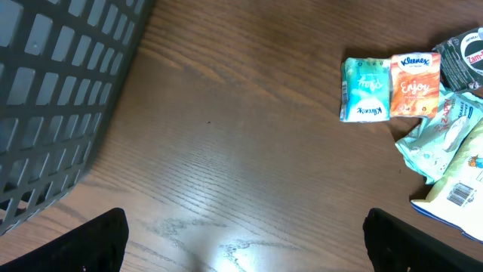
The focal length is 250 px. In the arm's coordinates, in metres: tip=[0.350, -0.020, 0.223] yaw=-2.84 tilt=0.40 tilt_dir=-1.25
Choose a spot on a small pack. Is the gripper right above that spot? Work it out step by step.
Small pack: pixel (364, 108)
Going straight down, the gripper lands at: (243, 151)
Error right in the image ≈ 0.142 m
Error up in the image ≈ 0.057 m
Image right, in the arm's axes = (cos(yaw), sin(yaw)) = (cos(-2.84), sin(-2.84)) = (-0.955, -0.297)
Image up, in the arm's axes = (-sin(yaw), cos(yaw)) = (0.297, -0.955)
Move = error right × image right + error up × image up = 0.142 × (-0.955, -0.297) + 0.057 × (0.297, -0.955) = (-0.119, -0.097) m
Goal = tip + move = (0.350, -0.020) + (-0.119, -0.097) = (0.231, -0.117) m
Length of the move = √((-0.119)² + (-0.097)²) = 0.154 m
Lined up (within 0.02 m)? 0.154 ≥ 0.02, so no
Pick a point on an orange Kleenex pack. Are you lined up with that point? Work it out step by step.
Orange Kleenex pack: pixel (415, 66)
Going straight down, the gripper lands at: (243, 151)
Error right in the image ≈ 0.197 m
Error up in the image ≈ 0.104 m
Image right, in the arm's axes = (cos(yaw), sin(yaw)) = (cos(-2.84), sin(-2.84)) = (-0.955, -0.297)
Image up, in the arm's axes = (-sin(yaw), cos(yaw)) = (0.297, -0.955)
Move = error right × image right + error up × image up = 0.197 × (-0.955, -0.297) + 0.104 × (0.297, -0.955) = (-0.157, -0.158) m
Goal = tip + move = (0.350, -0.020) + (-0.157, -0.158) = (0.193, -0.178) m
Length of the move = √((-0.157)² + (-0.158)²) = 0.223 m
Lined up (within 0.02 m)? 0.223 ≥ 0.02, so no
